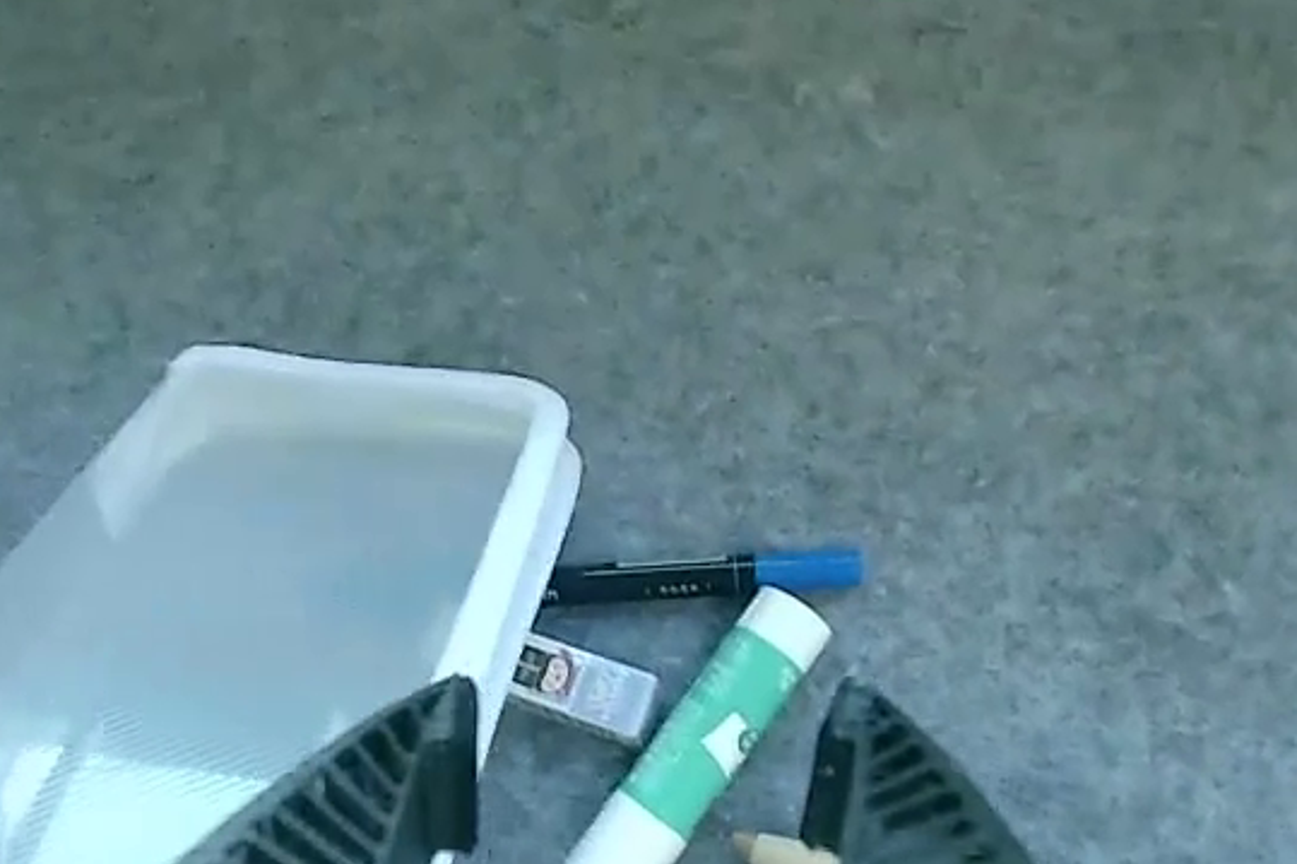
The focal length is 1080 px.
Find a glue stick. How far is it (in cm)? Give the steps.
Location: (626, 853)
Endpoints: (662, 726), (733, 776)
Size in the image = sqrt((733 - 662)^2 + (776 - 726)^2) = 87 px
Actual size ≈ 2.0 cm
Depth = focal length * actual size / size in the image = 1080 * 2.0 / 87 = 24.8 cm
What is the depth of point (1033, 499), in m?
0.27
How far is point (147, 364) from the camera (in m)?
0.36
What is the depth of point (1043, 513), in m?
0.27
